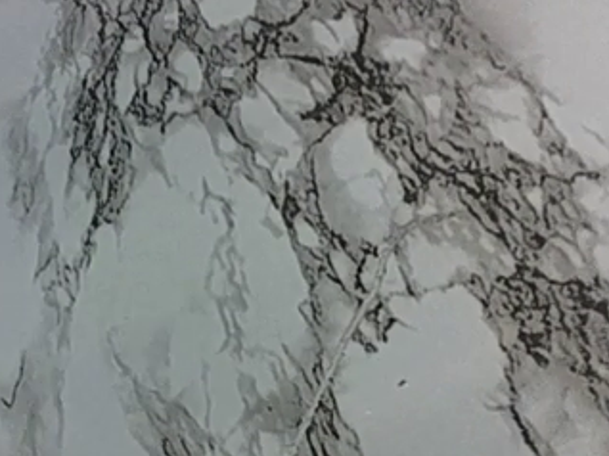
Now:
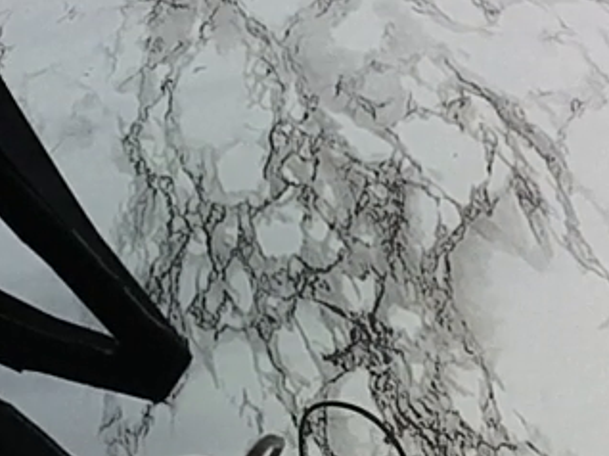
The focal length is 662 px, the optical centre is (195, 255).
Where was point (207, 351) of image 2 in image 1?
[154, 148]
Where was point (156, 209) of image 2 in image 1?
[85, 23]
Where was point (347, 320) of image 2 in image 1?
[326, 68]
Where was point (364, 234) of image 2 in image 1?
out of view
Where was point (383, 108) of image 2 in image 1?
out of view
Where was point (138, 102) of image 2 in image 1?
out of view
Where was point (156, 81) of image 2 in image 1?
out of view
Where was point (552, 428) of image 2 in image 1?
out of view
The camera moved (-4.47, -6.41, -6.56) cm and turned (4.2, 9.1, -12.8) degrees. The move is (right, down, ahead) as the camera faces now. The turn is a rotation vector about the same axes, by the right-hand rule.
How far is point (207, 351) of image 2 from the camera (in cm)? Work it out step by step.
Same point in image 1: (154, 148)
Lens distortion: small
Corrected for the turn = (154, 148) rotated by (-4.2, -9.1, 12.8) degrees = (68, 177)
Parallax in y = 177 - 351 = -174 px
Pixels from centre = 177 - 255 = -78 px
Depth = (focal length × move down - pixels from centre × move ahead) / parallax = (662 × (-6.41) - (-78) × (-6.56)) / (-174) = (-4243.42 - 511.68) / (-174) = -4755.1 / (-174) = 27.3 cm
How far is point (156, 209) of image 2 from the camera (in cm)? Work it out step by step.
Same point in image 1: (85, 23)
Lens distortion: too large to triangulate
Depth by eye ≈ 31.3 cm
